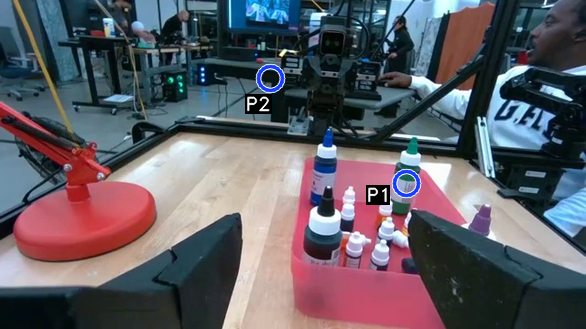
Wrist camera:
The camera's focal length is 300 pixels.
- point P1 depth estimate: 43.1 cm
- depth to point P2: 119.9 cm
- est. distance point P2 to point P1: 89.9 cm
